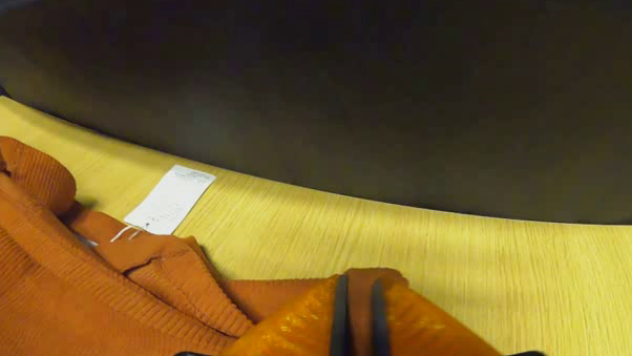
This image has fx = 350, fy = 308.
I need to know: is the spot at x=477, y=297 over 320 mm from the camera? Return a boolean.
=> false
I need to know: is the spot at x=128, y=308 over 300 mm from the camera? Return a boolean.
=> false
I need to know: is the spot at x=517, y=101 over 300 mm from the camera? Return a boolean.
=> false
